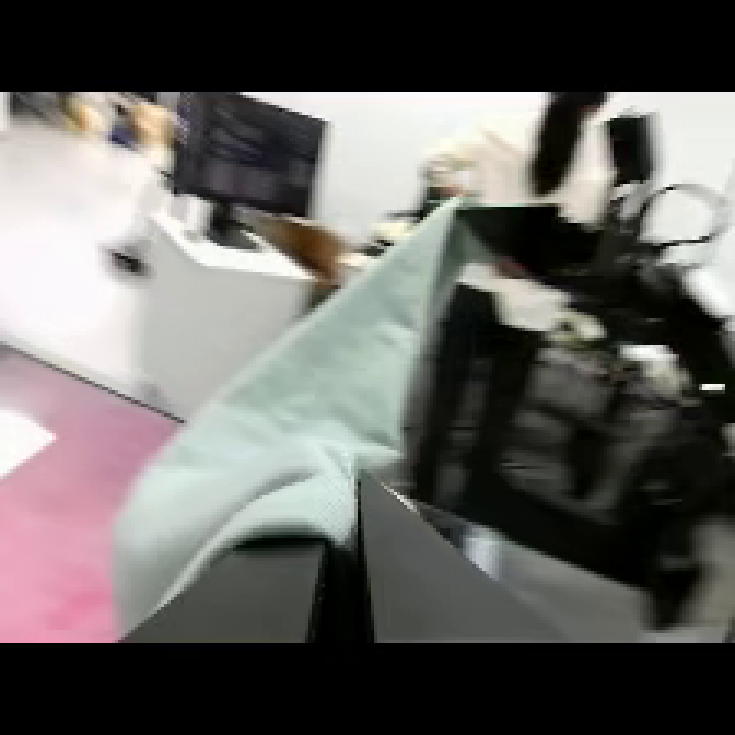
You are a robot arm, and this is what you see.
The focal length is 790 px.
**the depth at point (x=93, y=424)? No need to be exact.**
1.24 m.

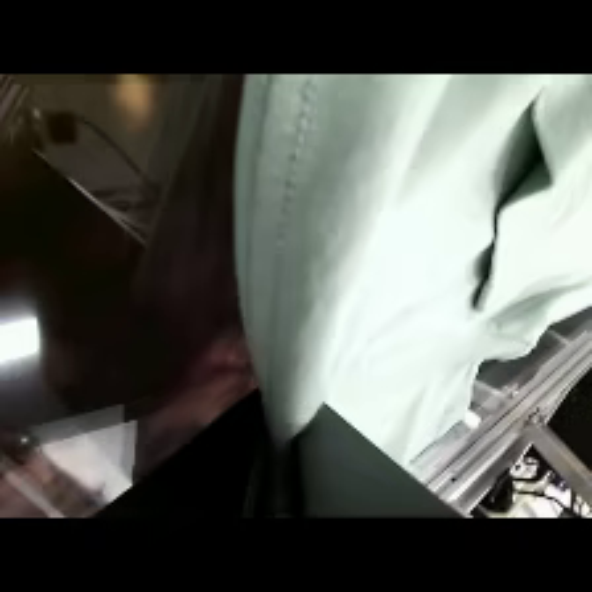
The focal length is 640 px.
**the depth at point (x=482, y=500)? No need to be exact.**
0.73 m.

